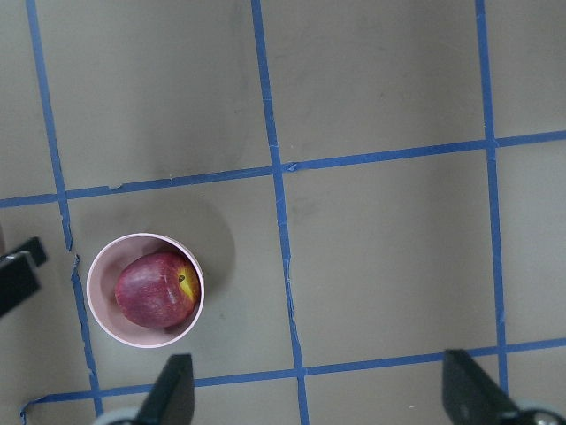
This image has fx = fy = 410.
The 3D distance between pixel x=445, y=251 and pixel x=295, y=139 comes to 210 mm.
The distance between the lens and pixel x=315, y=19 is 437 mm.
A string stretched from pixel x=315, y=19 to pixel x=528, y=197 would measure 305 mm.
